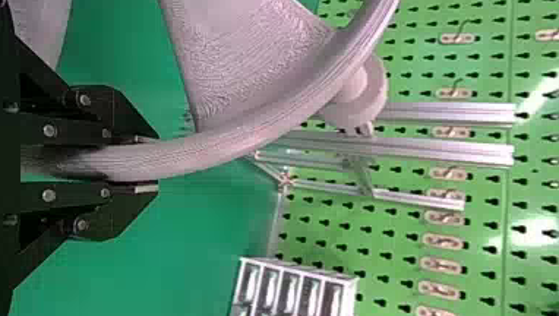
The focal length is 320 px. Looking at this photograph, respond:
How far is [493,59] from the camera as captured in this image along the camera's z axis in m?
0.720

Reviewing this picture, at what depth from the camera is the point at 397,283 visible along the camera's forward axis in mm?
653

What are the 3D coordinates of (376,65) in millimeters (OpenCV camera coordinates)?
(81, -78, 264)

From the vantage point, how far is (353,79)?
0.242m

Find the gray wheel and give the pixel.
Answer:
(245, 139)

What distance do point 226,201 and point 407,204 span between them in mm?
389

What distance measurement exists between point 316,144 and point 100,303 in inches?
12.15

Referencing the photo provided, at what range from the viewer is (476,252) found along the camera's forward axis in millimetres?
621

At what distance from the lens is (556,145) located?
0.628 m

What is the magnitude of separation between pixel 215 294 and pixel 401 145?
1.416ft

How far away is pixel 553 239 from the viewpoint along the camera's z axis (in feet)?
1.921

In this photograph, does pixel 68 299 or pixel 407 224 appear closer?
pixel 68 299

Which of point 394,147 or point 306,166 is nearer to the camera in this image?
point 394,147

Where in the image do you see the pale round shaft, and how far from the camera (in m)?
(357, 95), 0.257 m

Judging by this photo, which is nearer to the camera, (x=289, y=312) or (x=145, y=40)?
(x=145, y=40)

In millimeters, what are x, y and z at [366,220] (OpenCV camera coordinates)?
(198, 142, 712)

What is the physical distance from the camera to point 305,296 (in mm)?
577

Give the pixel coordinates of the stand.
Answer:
[442,151]

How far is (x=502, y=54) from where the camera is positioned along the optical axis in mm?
717

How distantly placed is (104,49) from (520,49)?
0.832m
